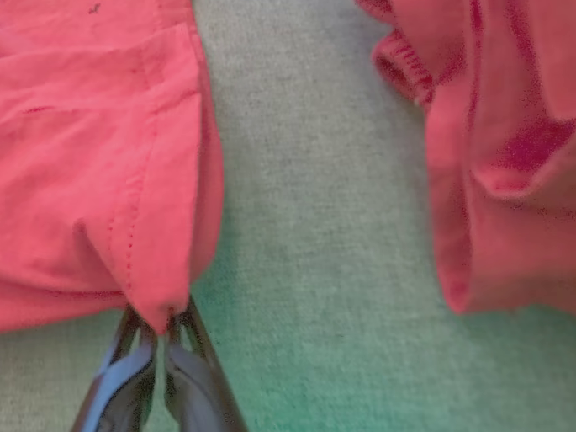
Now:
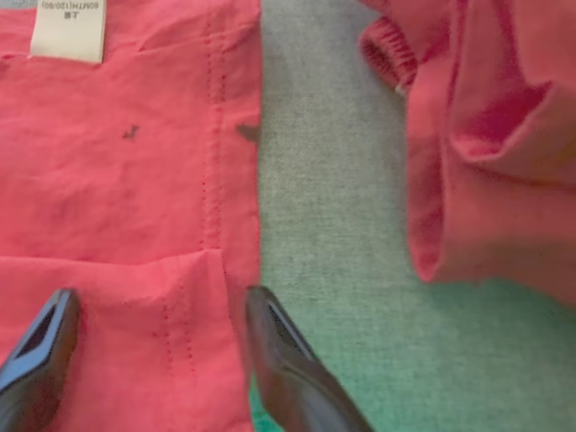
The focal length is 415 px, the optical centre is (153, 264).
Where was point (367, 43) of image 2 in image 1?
[380, 58]
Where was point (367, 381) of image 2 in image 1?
[401, 419]
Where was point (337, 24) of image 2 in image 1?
[348, 36]
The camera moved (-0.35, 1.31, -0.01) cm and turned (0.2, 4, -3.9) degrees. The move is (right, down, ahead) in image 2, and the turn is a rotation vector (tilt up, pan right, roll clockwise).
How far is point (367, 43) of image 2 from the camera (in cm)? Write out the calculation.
Match in image 1: (380, 58)
Lens distortion: small
Corrected for the turn = (380, 58) rotated by (-0.2, -4, 3.9) degrees = (356, 81)
Parallax in y = 81 - 43 = 38 px
Pixels from centre = 81 - 264 = -183 px
Depth = (focal length * move down - pixels from centre * move ahead) / parallax = (415 * 1.31 - (-183) * (-0.01)) / 38 = (543.65 - 1.83) / 38 = 541.82 / 38 = 14.3 cm
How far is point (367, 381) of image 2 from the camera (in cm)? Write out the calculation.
Match in image 1: (401, 419)
Lens distortion: small
Corrected for the turn = (401, 419) rotated by (-0.2, -4, 3.9) degrees = (353, 430)
Parallax in y = 430 - 381 = 49 px
Pixels from centre = 430 - 264 = 166 px
Depth = (focal length * move down - pixels from centre * move ahead) / parallax = (415 * 1.31 - 166 * (-0.01)) / 49 = (543.65 - (-1.66)) / 49 = 545.31 / 49 = 11.1 cm
